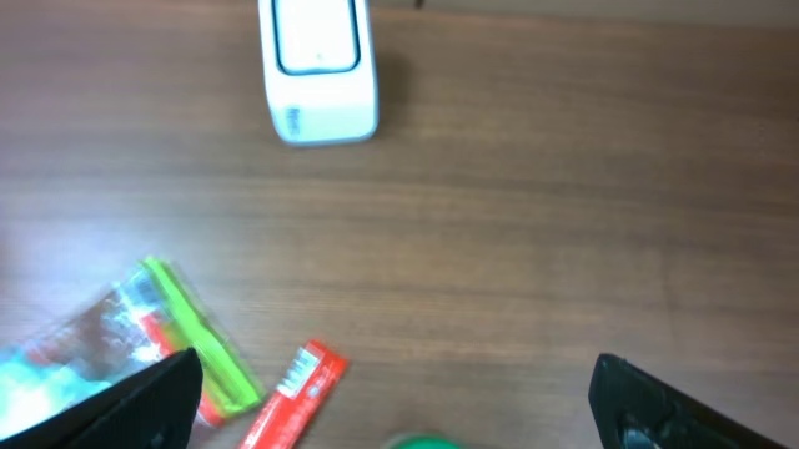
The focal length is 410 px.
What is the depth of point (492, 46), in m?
0.449
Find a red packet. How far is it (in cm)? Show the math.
Pixel: (315, 373)
Endpoints: (275, 392), (311, 416)
Size in the image = √((311 - 275)² + (416 - 392)²) = 43 px
Actual size ≈ 3.0 cm
Depth = focal length × actual size / size in the image = 410 × 3.0 / 43 = 28.6 cm
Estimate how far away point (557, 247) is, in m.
0.349
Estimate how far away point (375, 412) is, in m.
0.288
